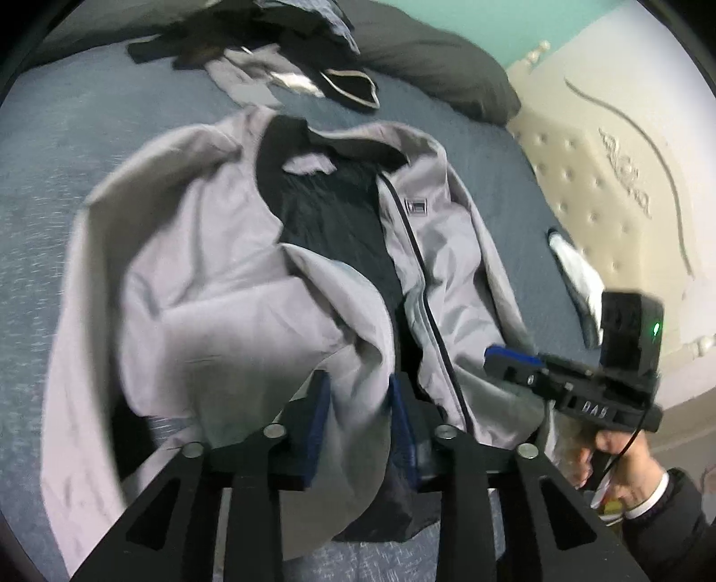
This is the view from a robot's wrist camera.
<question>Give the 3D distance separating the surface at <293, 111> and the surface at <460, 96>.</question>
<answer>Best guess: 70.3 centimetres.</answer>
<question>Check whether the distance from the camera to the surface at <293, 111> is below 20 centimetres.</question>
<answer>no</answer>
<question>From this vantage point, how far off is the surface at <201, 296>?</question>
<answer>Somewhere near 19.5 centimetres.</answer>
